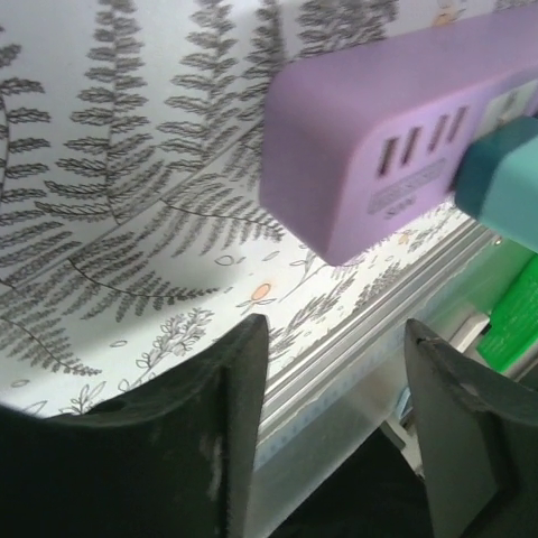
### distance gripper fingertips→the socket strip @ (359, 147)?
0.070 meters

